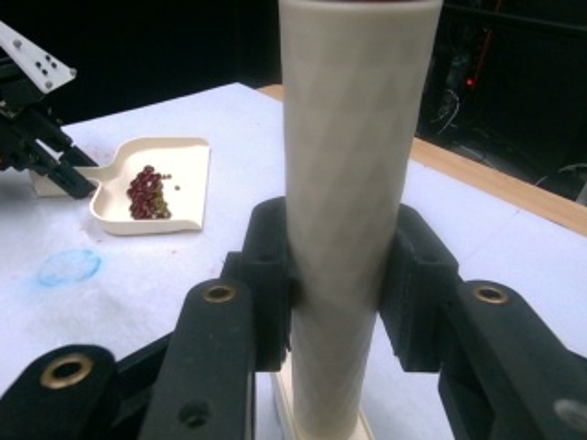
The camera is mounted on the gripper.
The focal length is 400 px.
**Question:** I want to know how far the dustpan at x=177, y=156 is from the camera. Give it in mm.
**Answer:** 496 mm.

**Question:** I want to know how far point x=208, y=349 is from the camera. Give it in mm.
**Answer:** 58 mm.

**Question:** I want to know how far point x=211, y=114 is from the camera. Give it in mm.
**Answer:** 603 mm.

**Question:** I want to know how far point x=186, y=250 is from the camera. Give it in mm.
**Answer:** 359 mm.

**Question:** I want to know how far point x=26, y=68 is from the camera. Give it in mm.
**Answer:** 325 mm.

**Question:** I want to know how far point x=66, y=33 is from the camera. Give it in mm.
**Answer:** 1057 mm.

